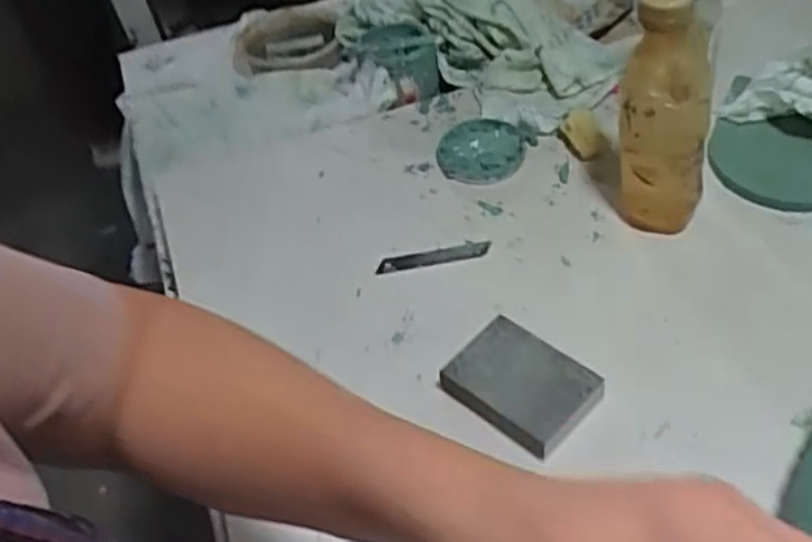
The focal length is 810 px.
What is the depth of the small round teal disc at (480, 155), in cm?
76.4
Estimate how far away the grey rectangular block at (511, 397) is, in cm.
57.3
